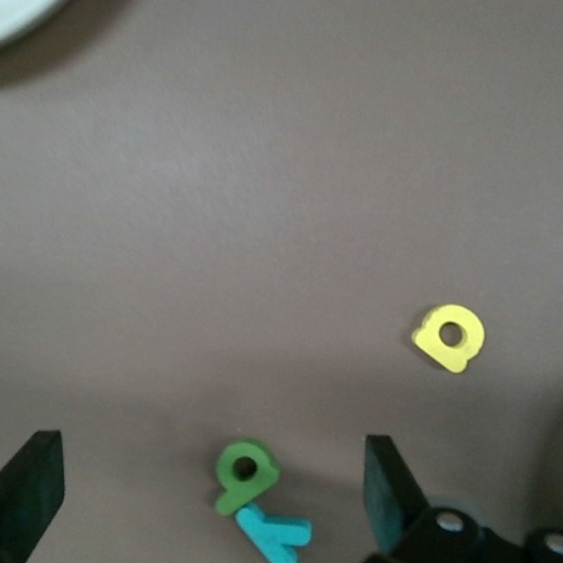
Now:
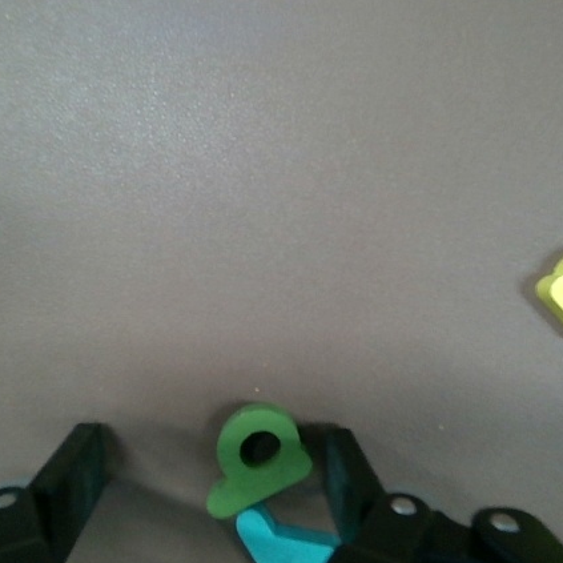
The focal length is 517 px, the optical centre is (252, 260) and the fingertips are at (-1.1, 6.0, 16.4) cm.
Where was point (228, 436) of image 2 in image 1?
[223, 460]
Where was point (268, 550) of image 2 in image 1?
[259, 532]
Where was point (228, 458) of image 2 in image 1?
[224, 475]
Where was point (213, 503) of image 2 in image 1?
[220, 506]
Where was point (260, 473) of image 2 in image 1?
[246, 483]
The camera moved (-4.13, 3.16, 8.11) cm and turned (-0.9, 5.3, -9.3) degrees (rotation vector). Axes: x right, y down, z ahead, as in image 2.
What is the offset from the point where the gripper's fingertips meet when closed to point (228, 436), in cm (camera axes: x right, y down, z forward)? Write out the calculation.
Same point in image 1: (223, 460)
Lens distortion: small
Without the rotation = (223, 460) rotated by (0.9, -5.3, 9.3) degrees = (143, 442)
Shift in x = 143 - 228 = -85 px
Pixels from centre = 143 - 252 = -109 px
Depth = (focal length * move right - pixels from centre * move ahead) / shift = (517 * (-4.13) - (-109) * 8.11) / (-85) = (-2135.21 - (-883.99)) / (-85) = -1251.22 / (-85) = 14.7 cm
Right of the camera = (x - centre x) * depth / focal length = (228 - 252) * 14.7 / 517 = -0.7 cm
Down from the camera = (y - centre y) * depth / focal length = (436 - 260) * 14.7 / 517 = 5.0 cm
Offset = (right, down, depth) - fingertips = (-0.7, 5.0, 14.7) - (-1.1, 6.0, 16.4) = (0.4, -1.0, -1.7) cm
Would the fingertips close on that exact spot? maybe
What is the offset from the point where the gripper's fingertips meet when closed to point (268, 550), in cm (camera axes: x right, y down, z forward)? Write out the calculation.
Same point in image 1: (259, 532)
Lens distortion: small
Without the rotation = (259, 532) rotated by (0.9, -5.3, 9.3) degrees = (168, 517)
Shift in x = 168 - 268 = -100 px
Pixels from centre = 168 - 252 = -84 px
Depth = (focal length * move right - pixels from centre * move ahead) / shift = (517 * (-4.13) - (-84) * 8.11) / (-100) = (-2135.21 - (-681.24)) / (-100) = -1453.97 / (-100) = 14.5 cm
Right of the camera = (x - centre x) * depth / focal length = (268 - 252) * 14.5 / 517 = 0.4 cm
Down from the camera = (y - centre y) * depth / focal length = (550 - 260) * 14.5 / 517 = 8.1 cm
Offset = (right, down, depth) - fingertips = (0.4, 8.1, 14.5) - (-1.1, 6.0, 16.4) = (1.5, 2.1, -1.9) cm
Would the fingertips close on that exact spot? no
